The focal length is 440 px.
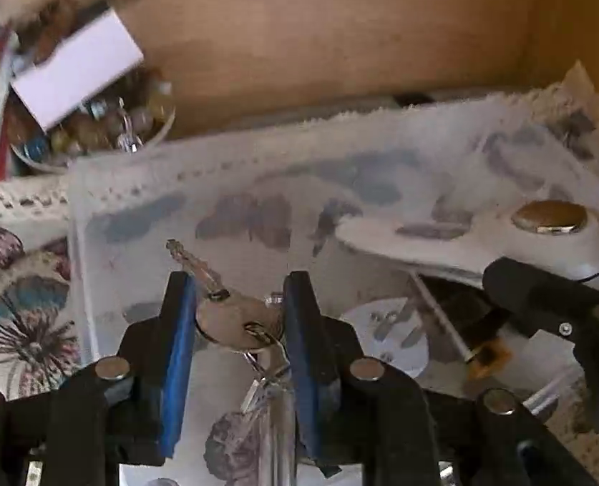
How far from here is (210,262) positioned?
0.750ft

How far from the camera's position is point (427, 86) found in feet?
1.349

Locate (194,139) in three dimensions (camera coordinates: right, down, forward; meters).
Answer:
(-0.063, -0.063, 0.255)

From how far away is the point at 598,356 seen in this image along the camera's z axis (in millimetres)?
103

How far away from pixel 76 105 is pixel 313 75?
205 millimetres

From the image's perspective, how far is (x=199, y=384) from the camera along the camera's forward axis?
0.601 feet

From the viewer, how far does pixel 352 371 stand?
0.271 feet

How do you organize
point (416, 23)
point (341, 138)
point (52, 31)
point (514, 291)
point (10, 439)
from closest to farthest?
point (10, 439) → point (514, 291) → point (52, 31) → point (341, 138) → point (416, 23)

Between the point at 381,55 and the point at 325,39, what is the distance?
0.062m

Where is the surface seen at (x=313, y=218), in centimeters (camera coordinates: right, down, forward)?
(0.8, -1.5, 26.0)

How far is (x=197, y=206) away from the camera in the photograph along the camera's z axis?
9.98 inches

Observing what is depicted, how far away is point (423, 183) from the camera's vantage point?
296 mm

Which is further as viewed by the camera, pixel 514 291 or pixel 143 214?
pixel 143 214

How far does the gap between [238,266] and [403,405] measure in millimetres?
166

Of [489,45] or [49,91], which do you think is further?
[489,45]

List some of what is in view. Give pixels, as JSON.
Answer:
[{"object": "clear plastic tray", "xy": [126, 207]}, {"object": "metal tube", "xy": [277, 457]}]

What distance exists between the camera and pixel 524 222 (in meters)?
0.160

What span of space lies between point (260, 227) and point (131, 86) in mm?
117
